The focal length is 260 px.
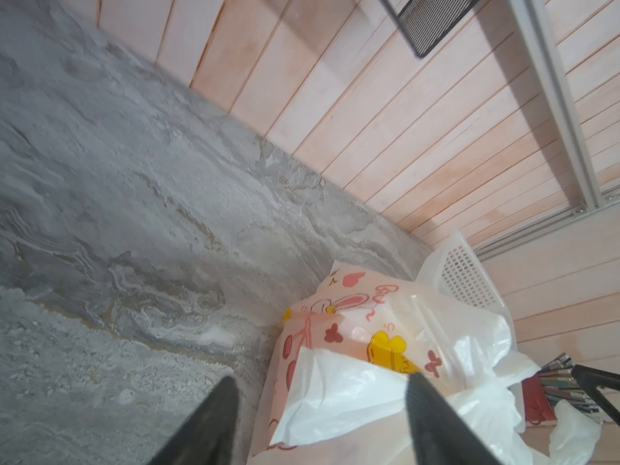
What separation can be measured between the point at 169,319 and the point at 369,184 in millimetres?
485

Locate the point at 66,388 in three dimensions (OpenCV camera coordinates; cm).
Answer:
(-16.7, 10.0, 18.5)

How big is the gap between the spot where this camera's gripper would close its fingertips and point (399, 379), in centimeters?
9.4

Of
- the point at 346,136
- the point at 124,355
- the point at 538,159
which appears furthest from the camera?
the point at 538,159

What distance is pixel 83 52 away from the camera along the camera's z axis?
313 mm

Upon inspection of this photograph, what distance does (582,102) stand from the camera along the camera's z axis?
46.9 cm

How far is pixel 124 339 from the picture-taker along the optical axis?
21.8 centimetres

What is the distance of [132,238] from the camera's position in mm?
256

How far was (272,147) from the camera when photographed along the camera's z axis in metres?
0.462

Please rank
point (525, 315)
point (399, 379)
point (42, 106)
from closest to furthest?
point (399, 379) < point (42, 106) < point (525, 315)

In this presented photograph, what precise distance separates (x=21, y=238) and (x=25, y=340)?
73mm

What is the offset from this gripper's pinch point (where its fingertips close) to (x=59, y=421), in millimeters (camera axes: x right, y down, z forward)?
(-169, 63, 83)

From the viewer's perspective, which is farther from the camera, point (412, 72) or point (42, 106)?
point (412, 72)

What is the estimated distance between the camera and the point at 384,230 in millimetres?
603

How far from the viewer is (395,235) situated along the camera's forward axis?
2.072 ft

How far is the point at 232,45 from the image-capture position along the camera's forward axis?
14.55 inches

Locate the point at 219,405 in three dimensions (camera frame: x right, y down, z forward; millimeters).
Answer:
(-27, 49, 80)

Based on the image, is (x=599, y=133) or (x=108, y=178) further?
(x=599, y=133)

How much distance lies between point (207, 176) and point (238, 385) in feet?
0.767

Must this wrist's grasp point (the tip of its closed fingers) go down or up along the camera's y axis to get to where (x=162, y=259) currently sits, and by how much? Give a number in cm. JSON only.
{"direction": "up", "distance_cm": 2.7}

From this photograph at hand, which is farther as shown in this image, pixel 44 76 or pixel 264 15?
pixel 264 15

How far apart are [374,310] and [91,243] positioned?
0.248 meters

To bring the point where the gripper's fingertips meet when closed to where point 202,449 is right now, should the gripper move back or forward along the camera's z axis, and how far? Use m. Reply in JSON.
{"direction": "back", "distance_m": 0.025}

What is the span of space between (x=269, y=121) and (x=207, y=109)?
100 mm

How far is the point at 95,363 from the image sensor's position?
200mm

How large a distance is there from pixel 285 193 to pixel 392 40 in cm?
26.8

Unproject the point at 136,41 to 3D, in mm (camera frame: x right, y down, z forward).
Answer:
(-224, -232, 354)
